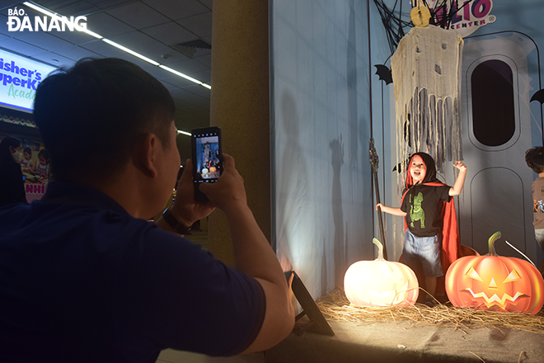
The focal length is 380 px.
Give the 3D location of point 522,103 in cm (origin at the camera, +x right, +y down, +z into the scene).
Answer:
(233, -72, 357)

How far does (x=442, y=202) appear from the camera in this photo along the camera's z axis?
2922 mm

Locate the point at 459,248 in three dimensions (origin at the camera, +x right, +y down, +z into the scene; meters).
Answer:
(1.46, 0.52, 2.99)

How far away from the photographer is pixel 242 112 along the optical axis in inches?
87.0

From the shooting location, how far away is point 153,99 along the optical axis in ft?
1.91

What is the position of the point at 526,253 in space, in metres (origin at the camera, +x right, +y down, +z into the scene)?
(2.32, 0.66, 3.51)

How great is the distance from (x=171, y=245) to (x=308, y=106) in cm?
217

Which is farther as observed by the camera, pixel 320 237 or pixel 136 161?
pixel 320 237

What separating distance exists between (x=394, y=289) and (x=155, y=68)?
6.07m

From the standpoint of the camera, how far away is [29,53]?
638 centimetres

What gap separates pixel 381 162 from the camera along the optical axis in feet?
13.2

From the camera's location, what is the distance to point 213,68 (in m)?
2.37

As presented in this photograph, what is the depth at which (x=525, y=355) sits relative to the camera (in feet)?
5.61

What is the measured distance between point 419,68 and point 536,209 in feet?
4.93

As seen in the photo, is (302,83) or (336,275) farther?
(336,275)

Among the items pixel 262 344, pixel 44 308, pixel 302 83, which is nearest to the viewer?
pixel 44 308

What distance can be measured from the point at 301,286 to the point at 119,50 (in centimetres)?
562

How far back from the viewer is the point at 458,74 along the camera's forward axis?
3.21 meters

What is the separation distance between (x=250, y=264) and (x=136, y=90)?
30cm

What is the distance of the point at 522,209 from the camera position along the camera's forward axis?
11.5 ft

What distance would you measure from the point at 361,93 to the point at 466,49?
43.4 inches

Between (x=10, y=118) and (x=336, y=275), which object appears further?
(x=10, y=118)

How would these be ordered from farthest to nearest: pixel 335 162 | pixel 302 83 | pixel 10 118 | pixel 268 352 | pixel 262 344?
1. pixel 10 118
2. pixel 335 162
3. pixel 302 83
4. pixel 268 352
5. pixel 262 344
